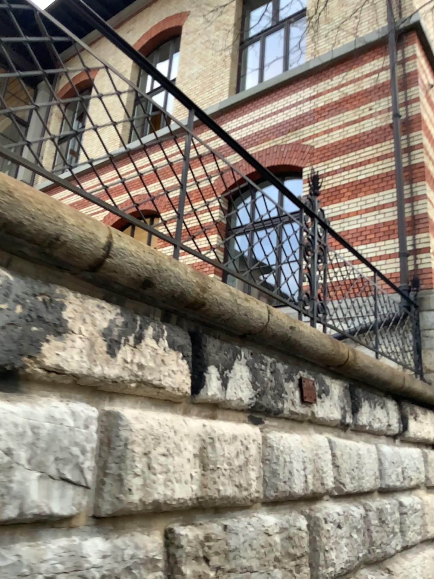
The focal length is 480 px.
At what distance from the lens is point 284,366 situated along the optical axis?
292 cm

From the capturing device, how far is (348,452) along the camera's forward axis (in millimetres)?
3350

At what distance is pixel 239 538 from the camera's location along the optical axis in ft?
7.13

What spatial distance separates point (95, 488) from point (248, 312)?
3.76ft

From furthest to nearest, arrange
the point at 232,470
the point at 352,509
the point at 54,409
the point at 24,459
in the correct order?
the point at 352,509 → the point at 232,470 → the point at 54,409 → the point at 24,459

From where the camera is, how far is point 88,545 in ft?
5.15

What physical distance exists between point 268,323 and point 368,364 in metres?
1.50

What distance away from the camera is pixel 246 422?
2.48 metres

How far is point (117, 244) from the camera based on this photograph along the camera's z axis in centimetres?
179

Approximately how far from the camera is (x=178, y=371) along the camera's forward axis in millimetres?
2107

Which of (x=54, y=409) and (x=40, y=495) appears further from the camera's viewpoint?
(x=54, y=409)

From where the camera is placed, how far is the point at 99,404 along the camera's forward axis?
1.80 meters

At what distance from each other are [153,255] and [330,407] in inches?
78.4

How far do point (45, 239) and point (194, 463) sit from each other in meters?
1.12

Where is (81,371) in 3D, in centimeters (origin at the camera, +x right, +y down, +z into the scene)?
(-48, 31, 169)

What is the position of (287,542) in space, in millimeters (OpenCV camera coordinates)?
(368, 1347, 2473)

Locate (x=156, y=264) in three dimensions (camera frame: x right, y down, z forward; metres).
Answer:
(-0.25, -0.08, 1.95)

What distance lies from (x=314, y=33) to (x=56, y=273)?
3.12m

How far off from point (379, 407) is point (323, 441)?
4.04 ft

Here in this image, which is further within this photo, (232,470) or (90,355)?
(232,470)

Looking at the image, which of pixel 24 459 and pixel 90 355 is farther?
pixel 90 355

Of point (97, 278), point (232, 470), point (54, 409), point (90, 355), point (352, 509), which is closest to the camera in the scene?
point (54, 409)

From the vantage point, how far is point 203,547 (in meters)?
1.97
